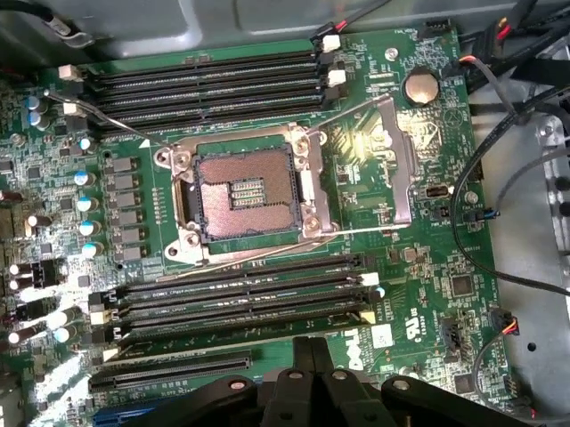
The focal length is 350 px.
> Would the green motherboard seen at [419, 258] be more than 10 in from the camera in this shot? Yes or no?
no
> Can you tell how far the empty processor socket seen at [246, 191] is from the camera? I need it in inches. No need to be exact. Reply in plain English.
The z-distance from the camera to the empty processor socket seen at [246, 191] is 8 in.
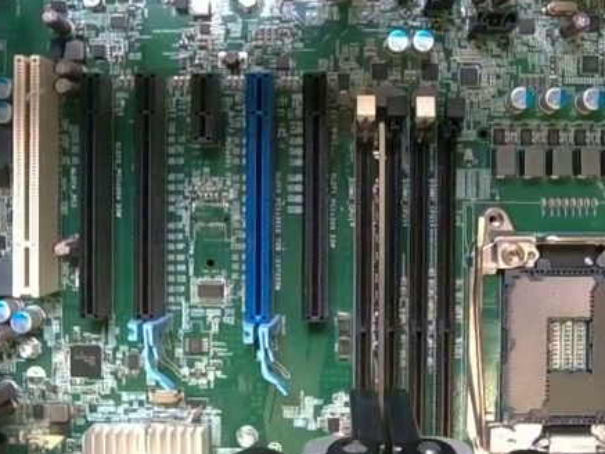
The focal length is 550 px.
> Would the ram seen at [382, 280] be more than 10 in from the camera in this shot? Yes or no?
no
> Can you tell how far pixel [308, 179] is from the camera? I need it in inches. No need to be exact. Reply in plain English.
The z-distance from the camera to pixel [308, 179] is 8 in.
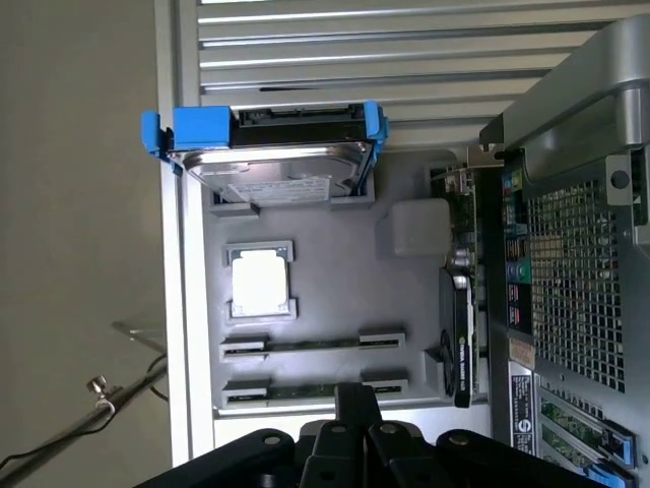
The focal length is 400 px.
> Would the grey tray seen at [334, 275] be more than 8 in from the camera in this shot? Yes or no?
yes
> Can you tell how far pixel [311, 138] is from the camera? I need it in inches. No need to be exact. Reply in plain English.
The z-distance from the camera to pixel [311, 138] is 7 in.
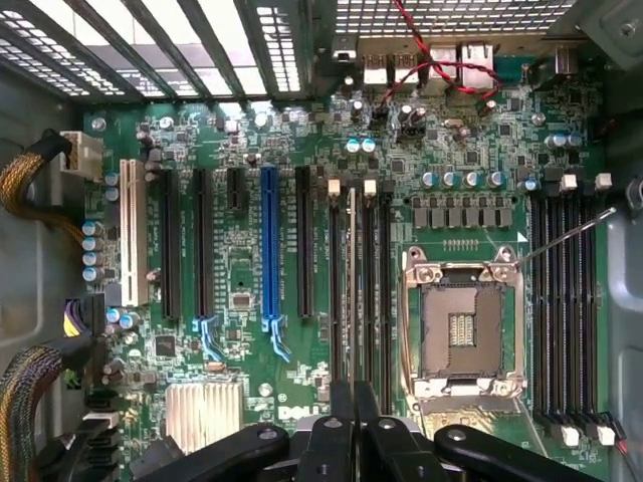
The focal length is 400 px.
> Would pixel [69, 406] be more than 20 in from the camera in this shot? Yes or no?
no
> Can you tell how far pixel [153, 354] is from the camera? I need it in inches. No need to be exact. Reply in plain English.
The z-distance from the camera to pixel [153, 354] is 10 in.
